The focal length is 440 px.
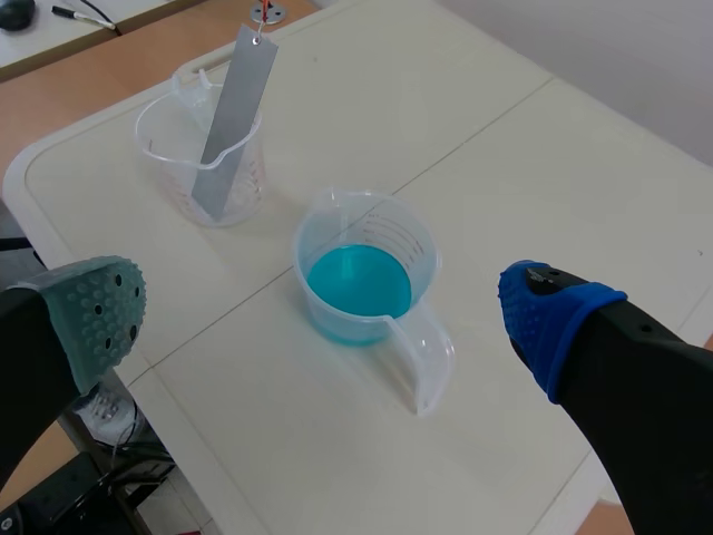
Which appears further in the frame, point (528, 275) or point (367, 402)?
point (367, 402)

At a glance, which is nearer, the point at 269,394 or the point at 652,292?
the point at 269,394

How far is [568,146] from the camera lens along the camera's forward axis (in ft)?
1.51

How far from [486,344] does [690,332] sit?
179 millimetres

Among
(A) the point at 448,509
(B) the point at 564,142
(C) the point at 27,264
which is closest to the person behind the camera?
(A) the point at 448,509

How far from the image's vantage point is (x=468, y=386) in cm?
32.9

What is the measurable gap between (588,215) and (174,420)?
399 mm

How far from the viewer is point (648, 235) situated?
408mm

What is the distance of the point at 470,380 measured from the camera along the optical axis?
33.1 cm

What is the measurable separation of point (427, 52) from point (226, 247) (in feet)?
1.13

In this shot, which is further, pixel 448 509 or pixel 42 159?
pixel 42 159

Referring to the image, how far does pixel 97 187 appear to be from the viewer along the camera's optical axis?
39.6 centimetres

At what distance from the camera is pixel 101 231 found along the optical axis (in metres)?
0.38

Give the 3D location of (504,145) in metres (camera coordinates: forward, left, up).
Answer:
(0.454, -0.147, 0.126)

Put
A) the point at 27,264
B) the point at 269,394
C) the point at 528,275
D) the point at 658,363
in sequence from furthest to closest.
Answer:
the point at 27,264, the point at 269,394, the point at 528,275, the point at 658,363

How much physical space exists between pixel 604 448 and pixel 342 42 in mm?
541

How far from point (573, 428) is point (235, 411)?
246 mm

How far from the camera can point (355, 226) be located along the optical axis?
317mm

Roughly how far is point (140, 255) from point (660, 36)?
637 mm

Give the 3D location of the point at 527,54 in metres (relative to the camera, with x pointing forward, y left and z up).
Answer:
(0.664, -0.253, 0.325)

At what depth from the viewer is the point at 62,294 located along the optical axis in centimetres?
8.5

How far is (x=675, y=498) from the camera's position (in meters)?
0.07

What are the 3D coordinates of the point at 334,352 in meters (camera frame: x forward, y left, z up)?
(0.334, 0.022, -0.067)
